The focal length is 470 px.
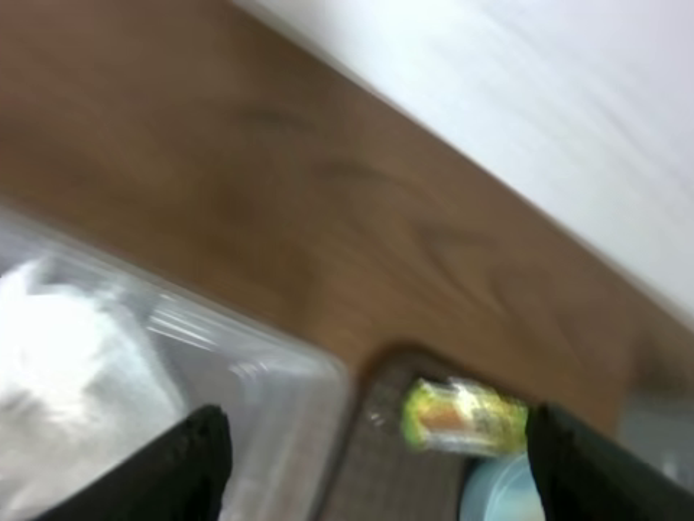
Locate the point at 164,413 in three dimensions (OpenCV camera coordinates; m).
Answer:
(-0.117, 0.098, 0.308)

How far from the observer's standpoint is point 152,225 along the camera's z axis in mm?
336

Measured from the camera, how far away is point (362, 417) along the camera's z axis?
14.87 inches

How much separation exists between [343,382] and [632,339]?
397 millimetres

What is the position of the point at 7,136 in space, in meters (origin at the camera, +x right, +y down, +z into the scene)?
(-0.214, -0.078, 0.307)

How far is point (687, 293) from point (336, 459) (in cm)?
52.0

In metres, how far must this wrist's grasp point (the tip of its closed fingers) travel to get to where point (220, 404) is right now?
0.260

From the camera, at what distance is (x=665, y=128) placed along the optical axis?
0.366 m

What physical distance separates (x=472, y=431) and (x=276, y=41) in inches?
14.84

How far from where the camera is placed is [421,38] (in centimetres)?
37.4

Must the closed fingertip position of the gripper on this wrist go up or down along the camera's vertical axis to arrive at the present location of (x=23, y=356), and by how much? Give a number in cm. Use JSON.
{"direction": "down", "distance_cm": 2.1}

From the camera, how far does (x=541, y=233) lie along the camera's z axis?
0.511 metres

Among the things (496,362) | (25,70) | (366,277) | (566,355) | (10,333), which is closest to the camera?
(10,333)

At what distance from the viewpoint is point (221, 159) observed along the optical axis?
36.5 cm

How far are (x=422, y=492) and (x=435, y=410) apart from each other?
0.069 meters

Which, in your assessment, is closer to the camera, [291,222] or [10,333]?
[10,333]

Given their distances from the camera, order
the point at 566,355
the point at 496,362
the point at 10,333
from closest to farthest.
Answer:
1. the point at 10,333
2. the point at 496,362
3. the point at 566,355

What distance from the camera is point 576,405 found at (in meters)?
0.492

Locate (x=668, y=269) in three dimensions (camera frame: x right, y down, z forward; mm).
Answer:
(399, 12, 554)

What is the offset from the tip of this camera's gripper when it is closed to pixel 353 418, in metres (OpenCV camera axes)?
(0.001, 0.092, 0.279)

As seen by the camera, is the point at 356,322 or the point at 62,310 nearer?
the point at 62,310

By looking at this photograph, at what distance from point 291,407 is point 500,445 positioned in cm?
19.6

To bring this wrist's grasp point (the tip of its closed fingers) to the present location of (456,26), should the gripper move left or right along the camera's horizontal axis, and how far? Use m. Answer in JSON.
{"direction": "right", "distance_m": 0.079}

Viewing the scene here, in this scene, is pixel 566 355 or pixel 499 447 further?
pixel 566 355

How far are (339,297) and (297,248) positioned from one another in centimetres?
5.3

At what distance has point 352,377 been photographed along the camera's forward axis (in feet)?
1.248

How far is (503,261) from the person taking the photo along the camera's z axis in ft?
1.571
